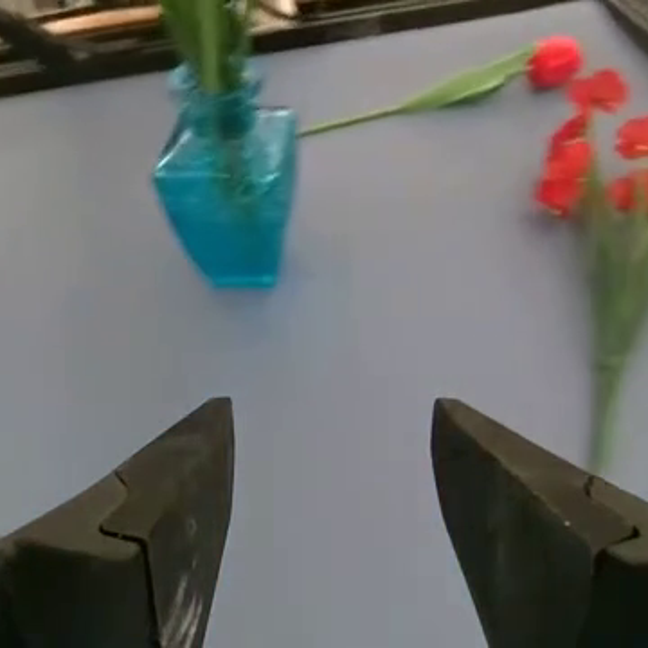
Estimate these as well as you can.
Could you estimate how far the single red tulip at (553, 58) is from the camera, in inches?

18.2

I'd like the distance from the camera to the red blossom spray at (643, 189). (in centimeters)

36.3

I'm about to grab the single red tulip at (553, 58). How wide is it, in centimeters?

4.2

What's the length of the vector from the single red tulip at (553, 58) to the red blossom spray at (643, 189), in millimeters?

163

